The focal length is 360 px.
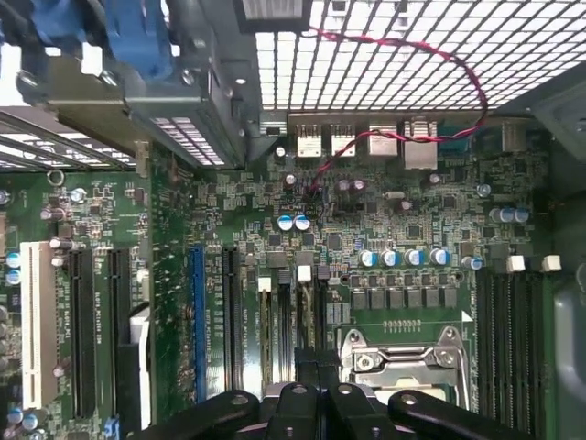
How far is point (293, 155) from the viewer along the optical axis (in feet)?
0.667

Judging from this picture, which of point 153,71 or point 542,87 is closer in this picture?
point 153,71

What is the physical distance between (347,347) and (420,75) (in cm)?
14.4

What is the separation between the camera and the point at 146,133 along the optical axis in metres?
0.124

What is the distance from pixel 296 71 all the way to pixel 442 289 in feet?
0.480

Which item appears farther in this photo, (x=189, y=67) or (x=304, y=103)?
(x=304, y=103)

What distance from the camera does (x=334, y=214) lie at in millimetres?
206

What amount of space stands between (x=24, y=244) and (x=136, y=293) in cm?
6.1

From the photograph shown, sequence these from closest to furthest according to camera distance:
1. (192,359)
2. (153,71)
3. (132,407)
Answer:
(153,71)
(132,407)
(192,359)

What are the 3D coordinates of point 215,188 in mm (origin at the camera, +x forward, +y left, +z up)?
(204, 43, 21)

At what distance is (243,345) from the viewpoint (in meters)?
0.202

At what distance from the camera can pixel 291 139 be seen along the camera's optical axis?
19.9 centimetres

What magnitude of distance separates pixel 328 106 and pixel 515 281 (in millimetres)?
145

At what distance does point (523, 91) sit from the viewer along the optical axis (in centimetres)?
14.9

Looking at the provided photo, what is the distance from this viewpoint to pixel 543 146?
8.37 inches

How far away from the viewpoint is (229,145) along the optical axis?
150mm

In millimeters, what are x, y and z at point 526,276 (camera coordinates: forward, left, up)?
(203, -132, -29)
